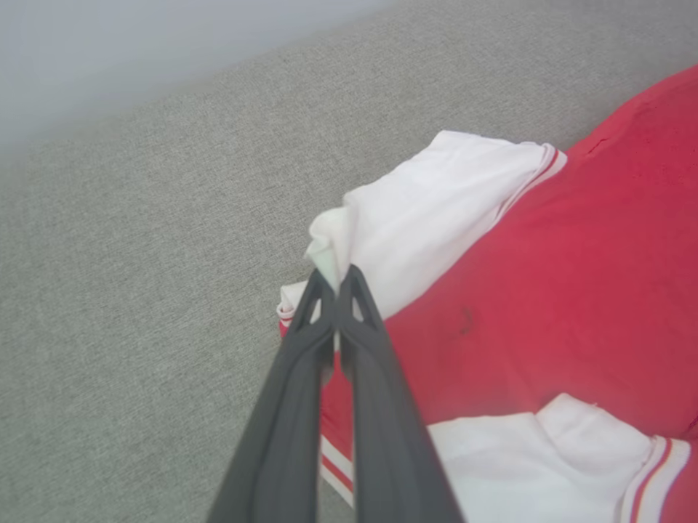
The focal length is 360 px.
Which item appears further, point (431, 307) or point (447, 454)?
point (431, 307)

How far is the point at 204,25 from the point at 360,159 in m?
0.281

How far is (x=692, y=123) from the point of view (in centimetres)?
24.9

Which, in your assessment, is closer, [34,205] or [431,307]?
[431,307]

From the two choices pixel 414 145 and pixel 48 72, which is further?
pixel 48 72

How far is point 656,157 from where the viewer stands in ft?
0.783

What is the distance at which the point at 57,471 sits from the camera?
0.176m

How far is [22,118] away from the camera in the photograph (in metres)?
0.366

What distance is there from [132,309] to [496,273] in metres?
0.215

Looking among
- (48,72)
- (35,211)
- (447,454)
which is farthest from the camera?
(48,72)

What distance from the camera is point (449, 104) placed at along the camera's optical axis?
0.261m

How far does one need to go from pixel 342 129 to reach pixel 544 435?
0.727ft

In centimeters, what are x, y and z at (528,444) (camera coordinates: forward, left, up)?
(16.2, -8.3, -8.4)

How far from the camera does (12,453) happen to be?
17.9 centimetres

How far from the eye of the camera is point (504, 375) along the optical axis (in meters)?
0.188

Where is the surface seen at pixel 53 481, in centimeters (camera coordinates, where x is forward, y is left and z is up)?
(17.4, 14.9, -11.1)

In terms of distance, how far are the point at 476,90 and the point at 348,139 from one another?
11.0 centimetres

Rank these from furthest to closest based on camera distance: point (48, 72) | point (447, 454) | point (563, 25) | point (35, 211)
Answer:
point (48, 72) → point (563, 25) → point (35, 211) → point (447, 454)

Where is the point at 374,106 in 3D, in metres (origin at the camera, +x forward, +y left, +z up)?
(0.264, -0.019, 0.118)

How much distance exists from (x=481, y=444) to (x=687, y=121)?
285mm

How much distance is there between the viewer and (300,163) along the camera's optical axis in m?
0.244

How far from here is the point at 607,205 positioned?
0.225 m

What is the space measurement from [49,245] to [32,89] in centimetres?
24.6
